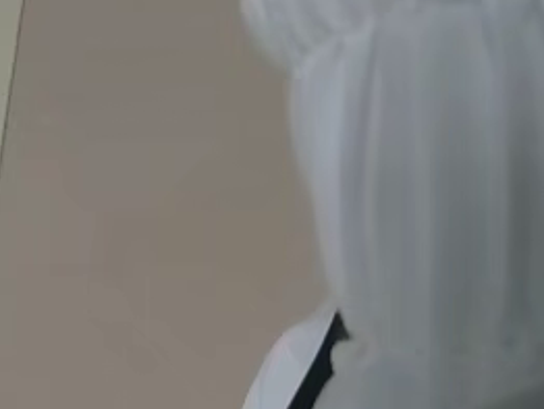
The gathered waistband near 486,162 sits 74 mm from the camera.
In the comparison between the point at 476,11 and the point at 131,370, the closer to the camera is the point at 476,11.
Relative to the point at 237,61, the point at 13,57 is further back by 66 mm.
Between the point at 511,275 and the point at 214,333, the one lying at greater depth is the point at 214,333.
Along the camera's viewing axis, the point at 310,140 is 84 mm out.
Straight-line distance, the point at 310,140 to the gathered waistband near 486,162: 19 mm.
